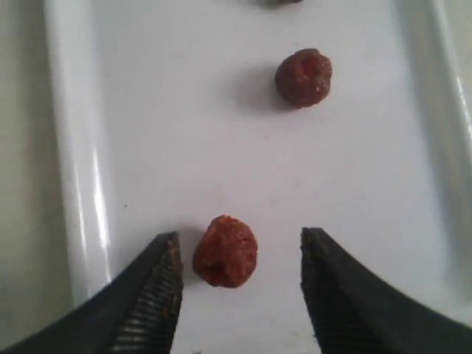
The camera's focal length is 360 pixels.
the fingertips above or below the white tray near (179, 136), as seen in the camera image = below
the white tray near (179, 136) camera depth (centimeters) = 17
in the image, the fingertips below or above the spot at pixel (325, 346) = above
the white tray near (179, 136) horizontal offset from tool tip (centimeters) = 3 to the left
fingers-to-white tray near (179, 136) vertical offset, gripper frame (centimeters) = 2 up
